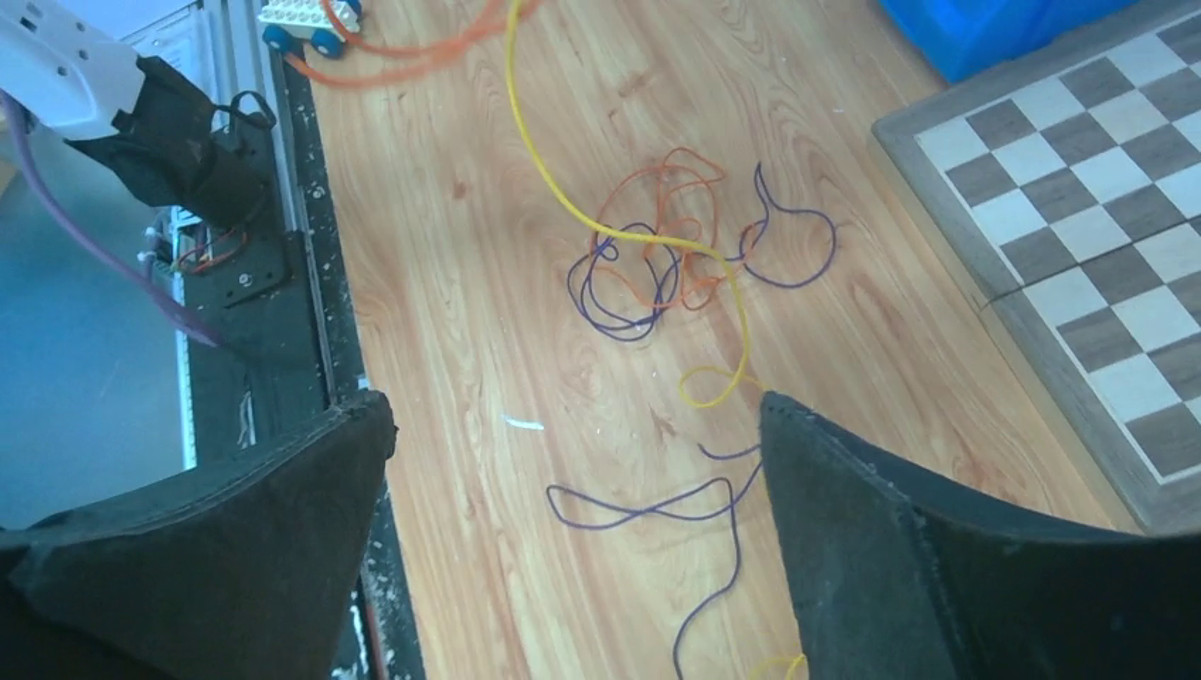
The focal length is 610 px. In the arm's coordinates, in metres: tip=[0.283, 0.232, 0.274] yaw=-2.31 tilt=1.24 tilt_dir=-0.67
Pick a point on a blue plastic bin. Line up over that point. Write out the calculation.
Blue plastic bin: pixel (969, 34)
Where the gripper would land: (670, 506)
Gap right in the image ≈ 0.205 m
Gap up in the image ≈ 0.272 m
Image right, in the arm's axes = (cos(yaw), sin(yaw)) = (cos(-2.31), sin(-2.31)) = (-0.674, -0.739)
Image up, in the arm's axes = (-sin(yaw), cos(yaw)) = (0.739, -0.674)
Move = gap right × image right + gap up × image up = 0.205 × (-0.674, -0.739) + 0.272 × (0.739, -0.674) = (0.063, -0.335) m
Goal = tip + move = (0.283, 0.232) + (0.063, -0.335) = (0.346, -0.103) m
Length of the move = √(0.063² + (-0.335)²) = 0.341 m
Lined up already (within 0.02 m)? 0.341 ≥ 0.02, so no
